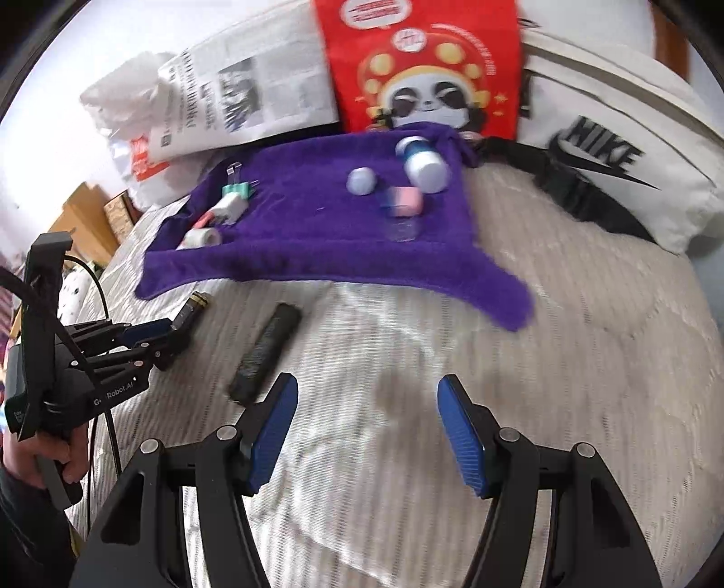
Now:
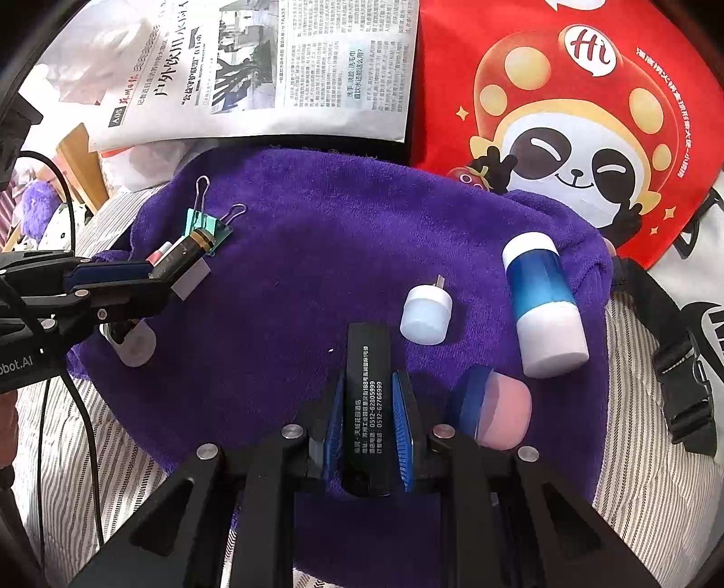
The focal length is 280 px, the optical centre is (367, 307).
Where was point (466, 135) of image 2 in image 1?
[365, 108]
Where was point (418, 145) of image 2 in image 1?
[346, 121]
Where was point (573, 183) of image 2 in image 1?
[429, 109]
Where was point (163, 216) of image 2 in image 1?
[207, 193]
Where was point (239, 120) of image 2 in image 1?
[245, 133]
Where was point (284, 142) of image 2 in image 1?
[273, 141]
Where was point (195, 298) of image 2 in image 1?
[241, 219]
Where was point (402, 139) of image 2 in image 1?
[336, 120]
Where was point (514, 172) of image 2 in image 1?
[396, 117]
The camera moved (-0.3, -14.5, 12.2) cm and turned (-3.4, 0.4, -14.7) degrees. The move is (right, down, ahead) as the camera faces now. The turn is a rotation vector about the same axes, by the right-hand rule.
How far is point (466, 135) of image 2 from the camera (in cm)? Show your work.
Match in image 1: (365, 108)
Lens distortion: too large to triangulate
Depth ≈ 14.6 cm
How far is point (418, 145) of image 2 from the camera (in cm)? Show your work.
Match in image 1: (346, 121)
Lens distortion: too large to triangulate
Depth ≈ 16.8 cm
